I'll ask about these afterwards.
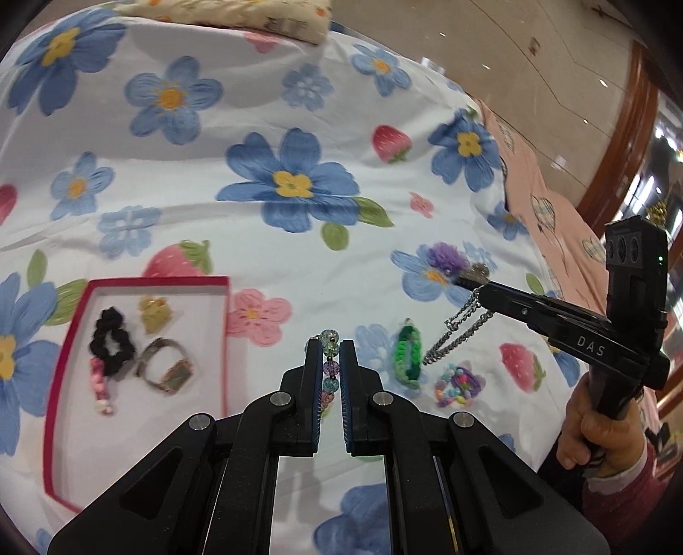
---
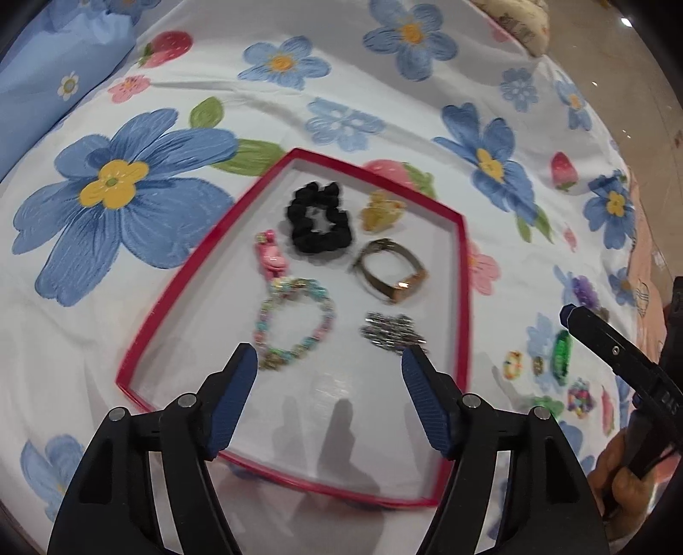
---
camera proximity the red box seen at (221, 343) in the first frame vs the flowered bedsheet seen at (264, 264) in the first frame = The red box.
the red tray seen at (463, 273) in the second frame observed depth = 227 mm.
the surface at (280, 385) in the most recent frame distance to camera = 159 mm.
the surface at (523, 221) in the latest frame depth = 370 mm.
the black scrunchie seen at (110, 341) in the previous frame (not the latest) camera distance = 216 mm.
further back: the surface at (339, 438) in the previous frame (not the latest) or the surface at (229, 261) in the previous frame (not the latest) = The surface at (229, 261) in the previous frame (not the latest).
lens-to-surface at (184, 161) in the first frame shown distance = 389 mm.
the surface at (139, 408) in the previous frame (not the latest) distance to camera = 189 mm.
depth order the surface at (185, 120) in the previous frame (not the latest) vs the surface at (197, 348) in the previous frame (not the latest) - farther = The surface at (185, 120) in the previous frame (not the latest).
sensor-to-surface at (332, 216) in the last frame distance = 233 mm.
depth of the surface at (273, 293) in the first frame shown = 324 mm.
